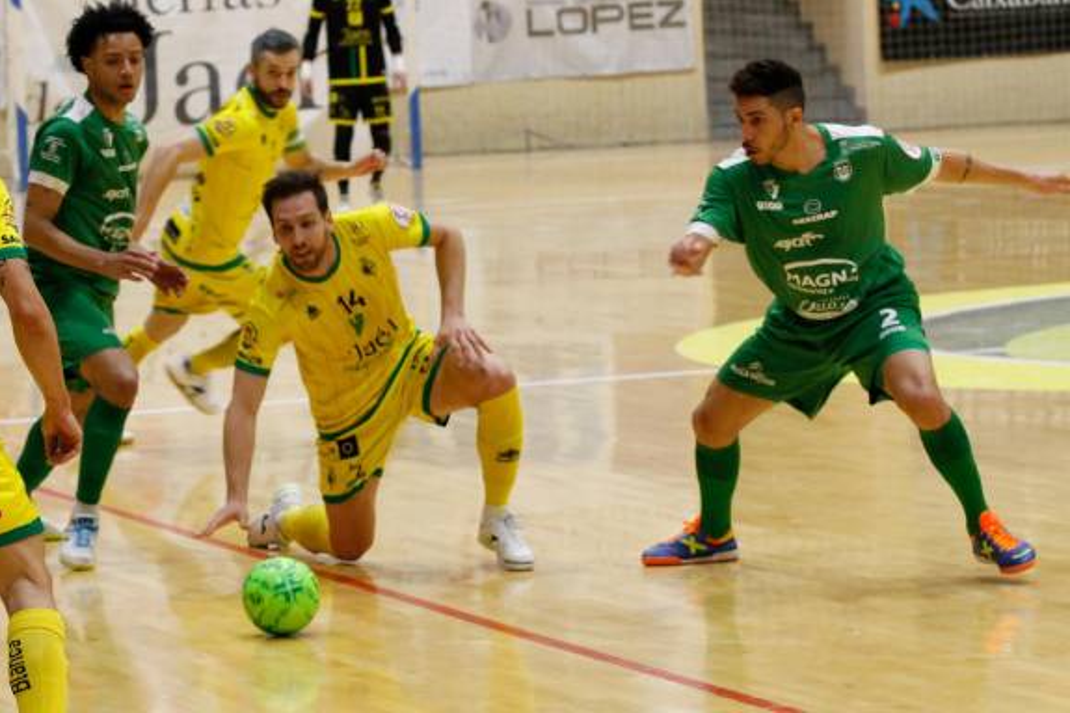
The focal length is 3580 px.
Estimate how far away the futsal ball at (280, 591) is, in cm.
1044.2
